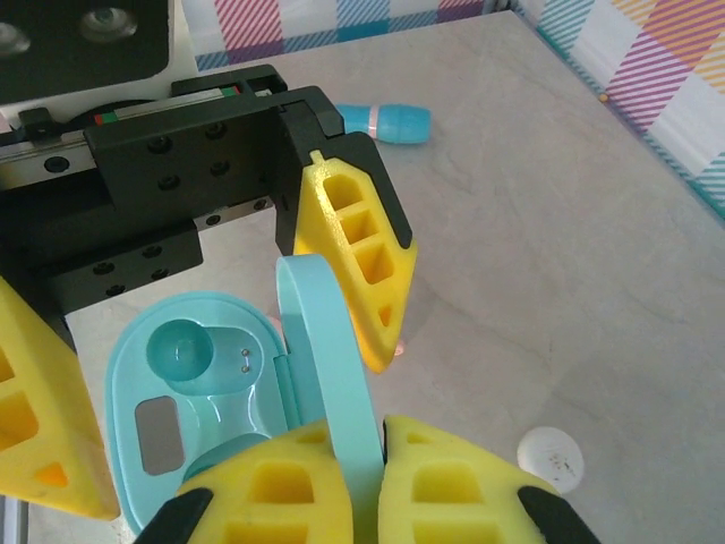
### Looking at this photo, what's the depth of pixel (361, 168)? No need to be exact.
13 centimeters

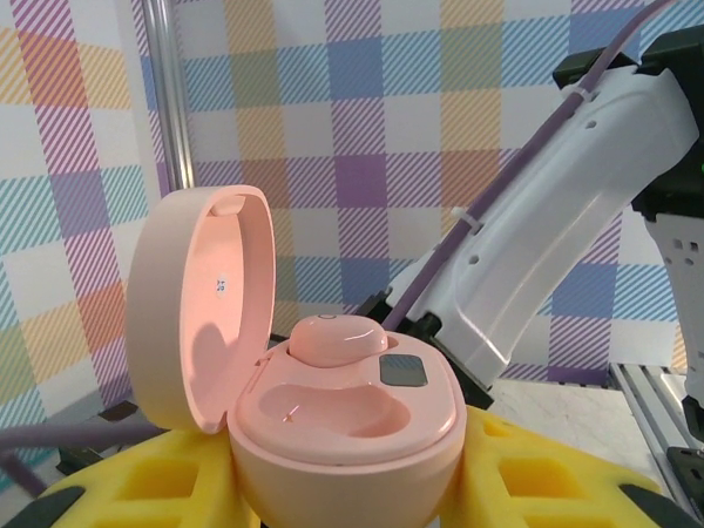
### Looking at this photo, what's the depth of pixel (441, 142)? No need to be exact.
72 centimeters

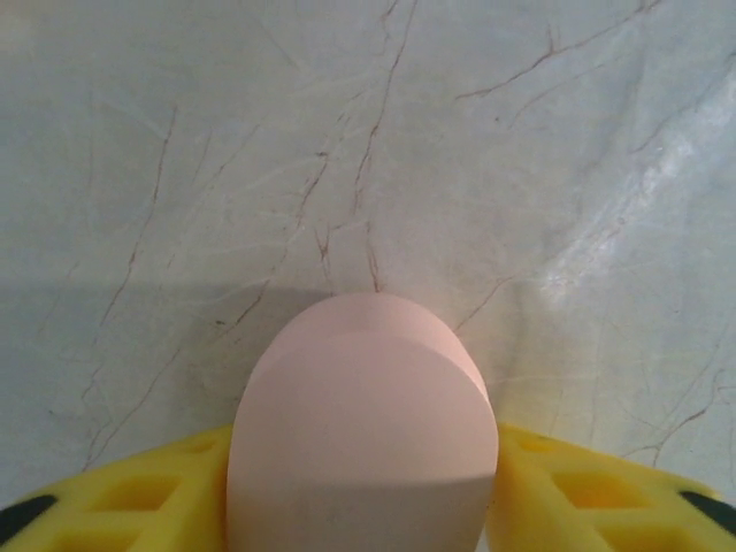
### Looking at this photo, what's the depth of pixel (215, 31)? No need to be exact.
7 centimeters

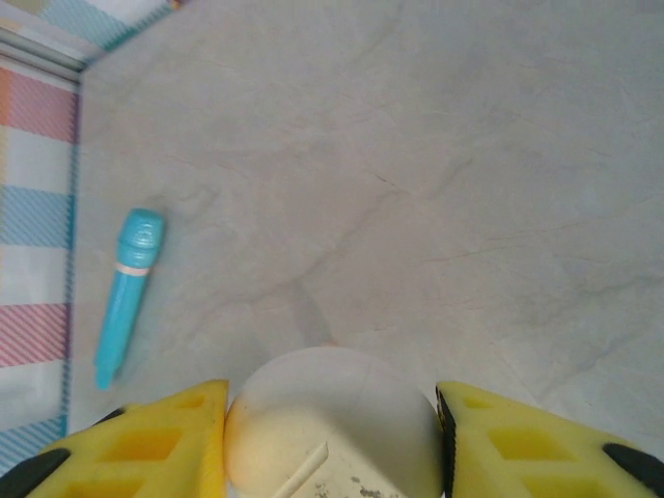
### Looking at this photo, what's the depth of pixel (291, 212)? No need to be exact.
37 centimeters

